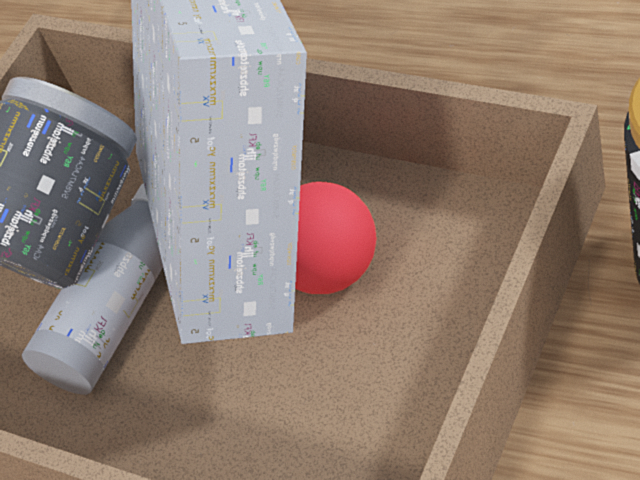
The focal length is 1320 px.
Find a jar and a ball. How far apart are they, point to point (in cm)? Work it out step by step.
Jar: at (56, 179), depth ≈ 74.1 cm
Ball: at (332, 238), depth ≈ 75.5 cm
Gap across the image ≈ 15.8 cm
Depth gap = 75.5 − 74.1 = 1.4 cm
Distance = √(gap across the image² + depth gap²) = √(15.8² + 1.4²) = 15.9 cm
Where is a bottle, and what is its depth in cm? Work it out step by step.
Position in the image: (98, 302)
Opposite edges: (50, 382), (151, 216)
Size in the image = √((151 − 50)² + (382 − 216)²) = 194 px
Physical size ≈ 11.9 cm
Distance from the camera = focal length × physical size / size in the image = 1320 × 11.9 / 194 = 81.0 cm
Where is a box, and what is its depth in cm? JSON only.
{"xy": [221, 158], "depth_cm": 64.6}
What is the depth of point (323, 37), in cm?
94.2
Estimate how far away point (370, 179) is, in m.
0.850
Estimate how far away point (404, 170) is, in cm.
84.8
